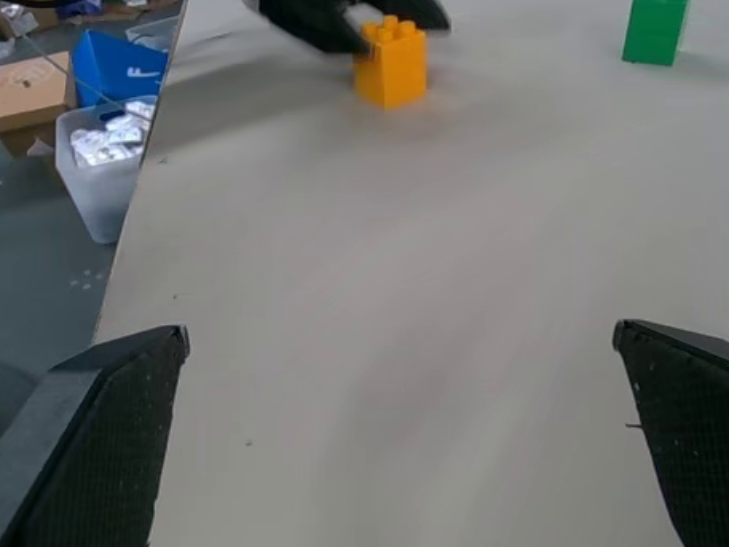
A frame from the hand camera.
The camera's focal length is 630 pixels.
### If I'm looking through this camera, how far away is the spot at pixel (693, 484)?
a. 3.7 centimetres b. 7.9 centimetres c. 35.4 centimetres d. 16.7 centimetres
b.

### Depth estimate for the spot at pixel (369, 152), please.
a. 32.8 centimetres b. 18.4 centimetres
a.

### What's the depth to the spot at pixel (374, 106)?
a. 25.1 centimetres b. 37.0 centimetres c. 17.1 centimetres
b.

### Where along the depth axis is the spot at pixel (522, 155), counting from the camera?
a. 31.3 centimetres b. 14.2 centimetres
a.

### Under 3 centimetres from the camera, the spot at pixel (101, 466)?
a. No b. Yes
a.

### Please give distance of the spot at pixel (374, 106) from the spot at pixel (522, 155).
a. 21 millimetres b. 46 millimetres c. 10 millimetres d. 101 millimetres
d.

